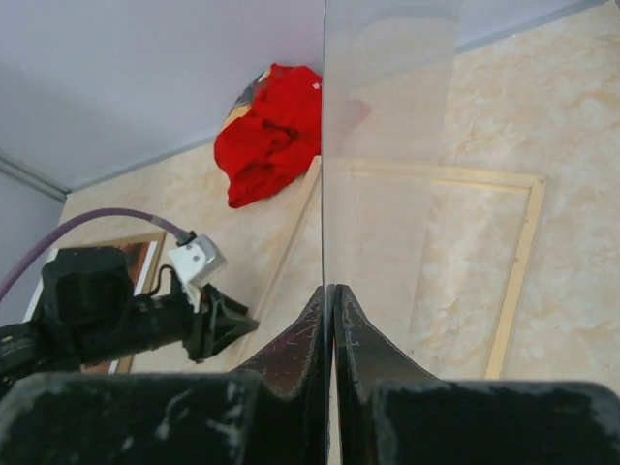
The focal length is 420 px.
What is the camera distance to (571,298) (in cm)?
41.9

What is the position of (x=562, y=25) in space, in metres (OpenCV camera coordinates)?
(0.364, -0.299, 0.571)

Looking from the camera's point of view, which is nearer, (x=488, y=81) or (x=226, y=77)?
(x=488, y=81)

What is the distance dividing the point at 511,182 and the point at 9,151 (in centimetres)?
97.7

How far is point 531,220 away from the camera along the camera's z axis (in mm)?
475

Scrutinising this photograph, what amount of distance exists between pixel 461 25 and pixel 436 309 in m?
0.445

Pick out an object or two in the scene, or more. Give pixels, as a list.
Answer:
- pane (385, 145)

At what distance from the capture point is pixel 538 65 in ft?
1.840

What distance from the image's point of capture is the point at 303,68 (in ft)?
2.201

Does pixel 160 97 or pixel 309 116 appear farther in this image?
pixel 160 97

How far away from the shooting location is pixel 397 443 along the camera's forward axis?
0.030 m

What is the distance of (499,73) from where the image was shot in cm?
58.6

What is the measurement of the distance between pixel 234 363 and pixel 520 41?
2.041ft

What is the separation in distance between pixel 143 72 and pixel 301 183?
1.124 feet

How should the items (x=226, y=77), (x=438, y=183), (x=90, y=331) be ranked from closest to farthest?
(x=90, y=331) < (x=438, y=183) < (x=226, y=77)

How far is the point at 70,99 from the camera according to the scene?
798 mm

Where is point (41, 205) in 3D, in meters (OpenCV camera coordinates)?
(-0.609, -0.060, 1.001)

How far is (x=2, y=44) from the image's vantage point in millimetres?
701
